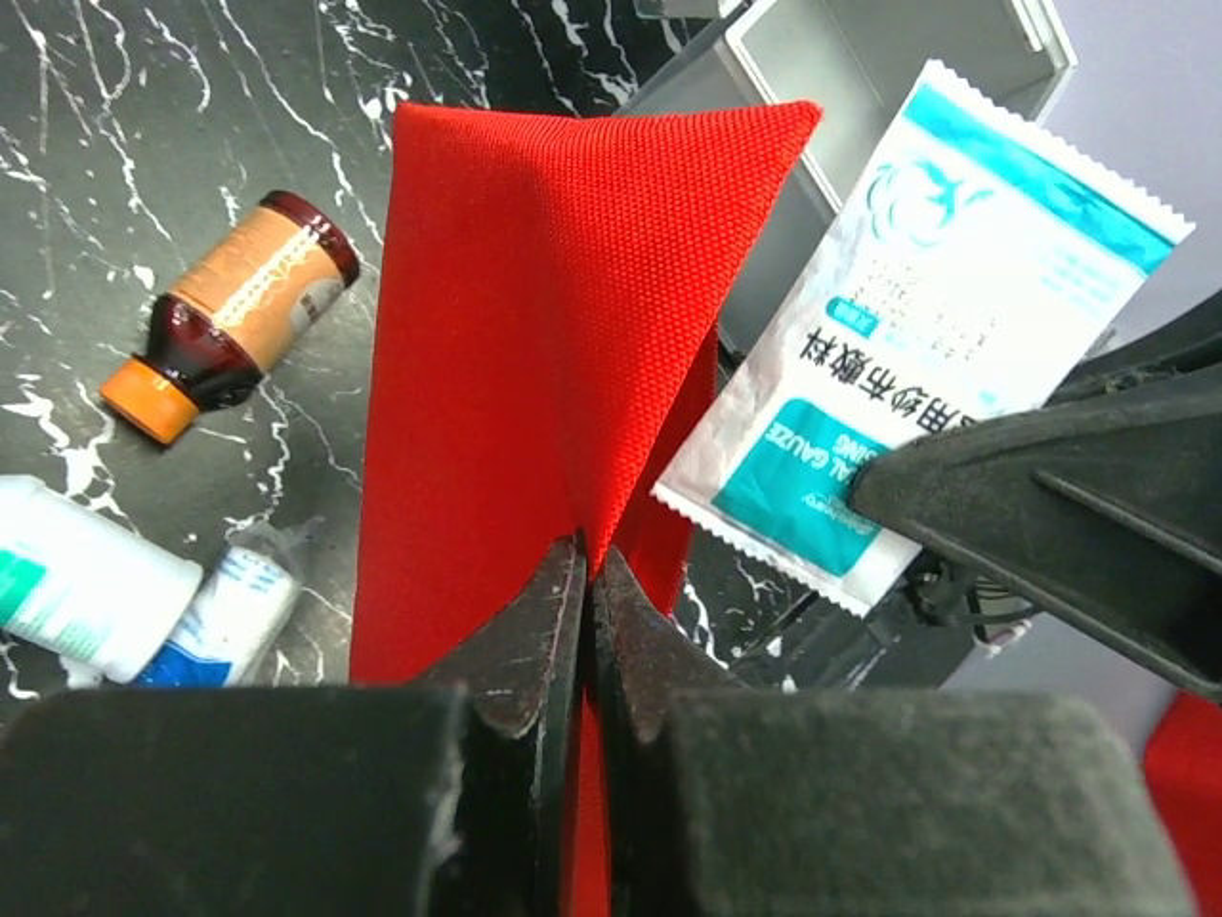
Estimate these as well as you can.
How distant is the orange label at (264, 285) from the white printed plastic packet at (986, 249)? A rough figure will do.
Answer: About 229 millimeters apart.
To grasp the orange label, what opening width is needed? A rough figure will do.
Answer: It's about 49 millimeters across.
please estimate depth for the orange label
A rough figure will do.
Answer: About 264 millimeters.
